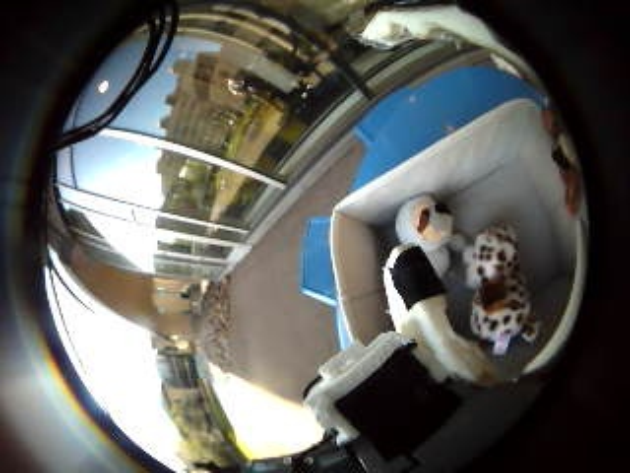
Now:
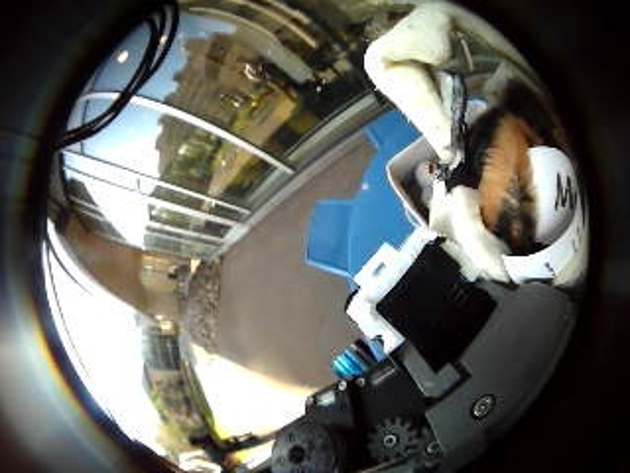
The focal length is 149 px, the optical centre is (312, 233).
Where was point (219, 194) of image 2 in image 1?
[215, 216]
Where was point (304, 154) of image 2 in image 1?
[295, 166]
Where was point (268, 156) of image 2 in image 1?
[260, 175]
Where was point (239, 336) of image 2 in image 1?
[250, 356]
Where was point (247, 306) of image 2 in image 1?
[255, 327]
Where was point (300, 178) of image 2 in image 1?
[293, 192]
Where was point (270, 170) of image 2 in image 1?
[263, 187]
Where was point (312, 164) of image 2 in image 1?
[304, 175]
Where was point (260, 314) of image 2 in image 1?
[268, 335]
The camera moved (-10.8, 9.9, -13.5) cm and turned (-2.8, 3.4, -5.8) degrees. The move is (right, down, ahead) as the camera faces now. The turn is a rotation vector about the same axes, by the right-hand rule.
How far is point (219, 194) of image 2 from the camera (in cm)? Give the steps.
Same point in image 1: (215, 216)
Lens distortion: too large to triangulate
Depth by eye ~ 197.5 cm
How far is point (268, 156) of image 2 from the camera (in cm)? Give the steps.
Same point in image 1: (260, 175)
Lens distortion: too large to triangulate
Depth by eye ~ 154.9 cm
